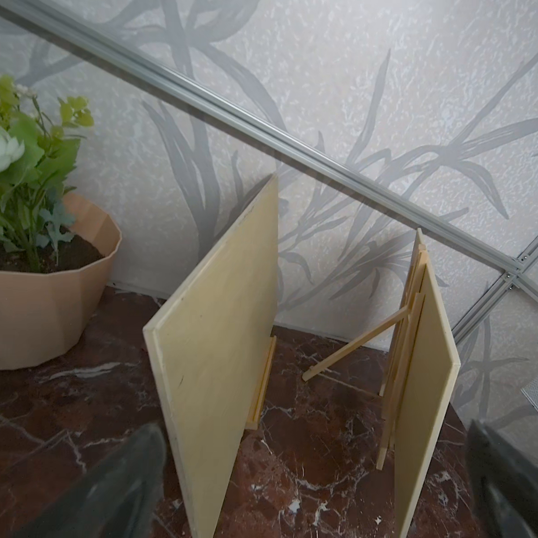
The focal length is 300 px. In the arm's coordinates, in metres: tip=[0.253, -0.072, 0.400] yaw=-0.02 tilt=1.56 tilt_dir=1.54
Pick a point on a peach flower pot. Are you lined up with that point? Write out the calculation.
Peach flower pot: pixel (10, 318)
Where the gripper would land if lowered straight down: below the image
Error right in the image ≈ -0.247 m
Error up in the image ≈ 0.223 m
Image right, in the arm's axes = (cos(yaw), sin(yaw)) = (cos(-0.02), sin(-0.02)) = (1.000, -0.020)
Image up, in the arm's axes = (-sin(yaw), cos(yaw)) = (0.020, 1.000)
Move = error right * image right + error up * image up = -0.247 * (1.000, -0.020) + 0.223 * (0.020, 1.000) = (-0.243, 0.228) m
Goal = tip + move = (0.253, -0.072) + (-0.243, 0.228) = (0.010, 0.156) m
Length of the move = sqrt((-0.243)^2 + 0.228^2) = 0.333 m
Lined up (within 0.02 m)? 0.333 >= 0.02, so no
